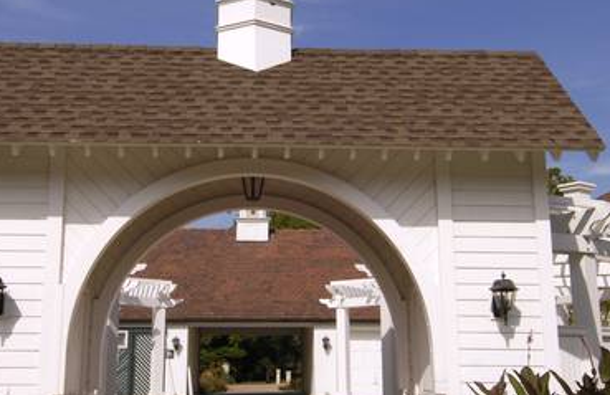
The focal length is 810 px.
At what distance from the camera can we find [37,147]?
9194 millimetres

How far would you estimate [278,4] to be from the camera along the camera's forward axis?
1164 centimetres

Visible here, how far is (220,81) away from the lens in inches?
413

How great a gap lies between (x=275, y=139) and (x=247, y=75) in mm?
1929

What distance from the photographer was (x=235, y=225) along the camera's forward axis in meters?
31.3

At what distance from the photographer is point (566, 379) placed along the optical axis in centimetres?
965

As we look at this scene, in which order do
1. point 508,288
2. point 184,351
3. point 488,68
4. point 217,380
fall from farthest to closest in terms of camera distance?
point 217,380 > point 184,351 > point 488,68 > point 508,288

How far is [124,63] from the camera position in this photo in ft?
35.0

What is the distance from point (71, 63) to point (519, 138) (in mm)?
5775

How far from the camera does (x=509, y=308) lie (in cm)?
933

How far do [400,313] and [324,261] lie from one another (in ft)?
59.0

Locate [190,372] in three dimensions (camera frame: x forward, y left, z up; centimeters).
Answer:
(2752, 390, -595)

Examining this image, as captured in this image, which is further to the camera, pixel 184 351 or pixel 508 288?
pixel 184 351

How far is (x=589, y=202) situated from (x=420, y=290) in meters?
3.05

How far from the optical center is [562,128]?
9.60 m

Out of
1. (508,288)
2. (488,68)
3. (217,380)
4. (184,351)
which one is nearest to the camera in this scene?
(508,288)

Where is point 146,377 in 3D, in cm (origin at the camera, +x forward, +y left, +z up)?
(2545, 503, -568)

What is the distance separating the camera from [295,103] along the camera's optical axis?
1004cm

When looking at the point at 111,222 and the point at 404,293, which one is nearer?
the point at 111,222

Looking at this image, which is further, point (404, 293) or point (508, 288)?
point (404, 293)

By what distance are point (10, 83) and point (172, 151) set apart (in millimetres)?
2313

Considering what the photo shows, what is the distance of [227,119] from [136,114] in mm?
1075

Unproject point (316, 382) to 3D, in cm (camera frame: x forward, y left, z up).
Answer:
(2814, -37, -636)
